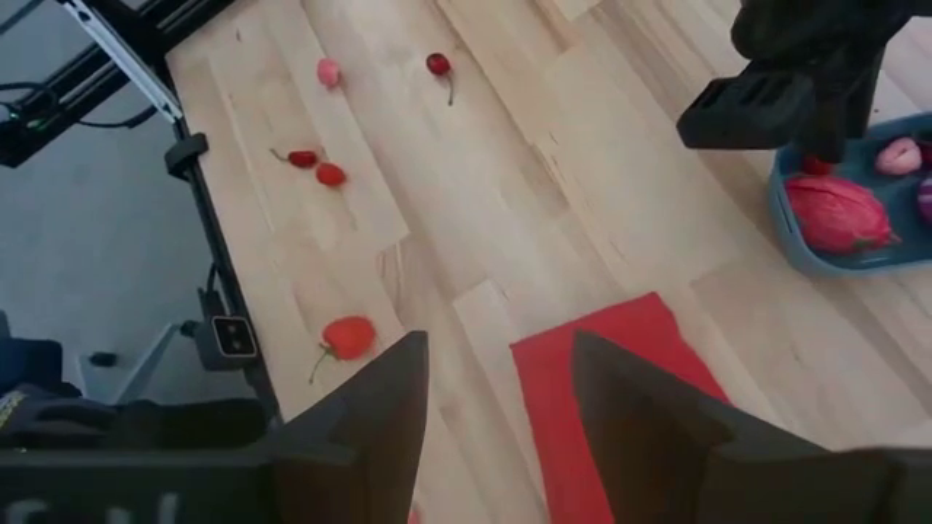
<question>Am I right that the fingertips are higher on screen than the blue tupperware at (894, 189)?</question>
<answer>No.</answer>
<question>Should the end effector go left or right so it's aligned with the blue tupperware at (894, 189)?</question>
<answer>For the blue tupperware at (894, 189), it's right.</answer>
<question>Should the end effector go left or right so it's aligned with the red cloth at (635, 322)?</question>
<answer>For the red cloth at (635, 322), it's right.</answer>
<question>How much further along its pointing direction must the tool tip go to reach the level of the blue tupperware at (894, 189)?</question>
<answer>About 24.3 cm, forward only.</answer>
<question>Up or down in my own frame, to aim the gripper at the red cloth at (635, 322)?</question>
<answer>The gripper should go down.</answer>
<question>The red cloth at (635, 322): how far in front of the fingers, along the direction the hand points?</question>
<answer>Roughly 23.0 cm.</answer>
